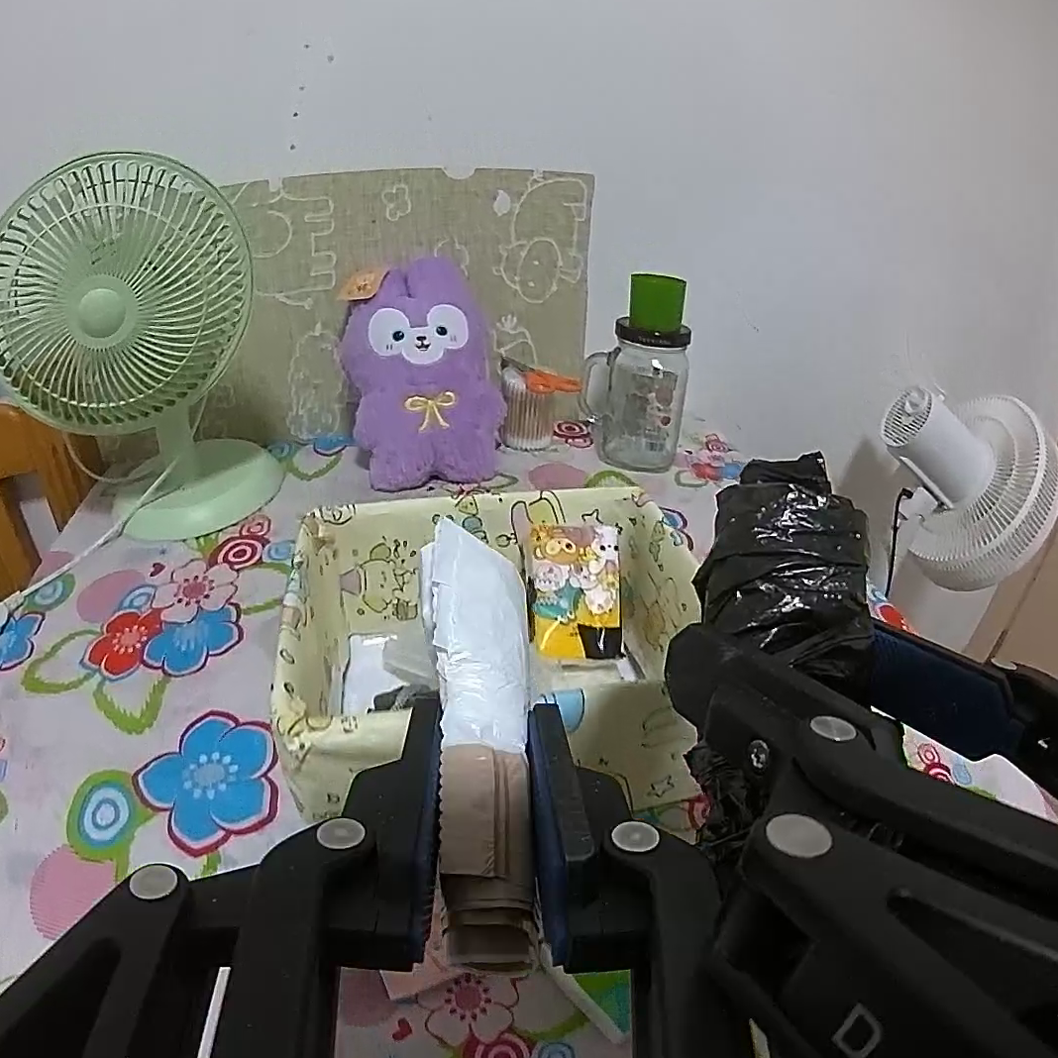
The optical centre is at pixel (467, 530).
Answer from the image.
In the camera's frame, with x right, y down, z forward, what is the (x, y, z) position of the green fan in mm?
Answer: (-240, -188, 321)
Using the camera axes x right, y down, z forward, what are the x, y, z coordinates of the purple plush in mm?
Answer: (-57, -188, 516)
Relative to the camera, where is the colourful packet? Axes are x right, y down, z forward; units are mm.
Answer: (50, 1, 321)
